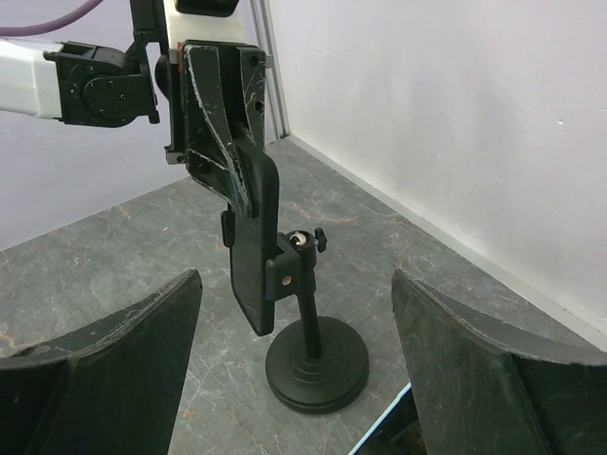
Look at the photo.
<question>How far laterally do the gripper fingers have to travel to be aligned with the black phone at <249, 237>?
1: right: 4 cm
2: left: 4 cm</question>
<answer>2</answer>
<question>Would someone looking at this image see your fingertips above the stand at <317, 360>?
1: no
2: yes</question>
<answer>2</answer>
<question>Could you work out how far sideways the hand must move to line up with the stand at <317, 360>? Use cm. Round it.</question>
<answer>Right: 2 cm</answer>
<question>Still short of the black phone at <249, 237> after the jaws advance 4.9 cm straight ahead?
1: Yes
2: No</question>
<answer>1</answer>
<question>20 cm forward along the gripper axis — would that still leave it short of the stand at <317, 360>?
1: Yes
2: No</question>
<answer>2</answer>
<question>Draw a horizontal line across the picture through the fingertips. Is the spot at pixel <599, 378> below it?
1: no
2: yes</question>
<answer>2</answer>
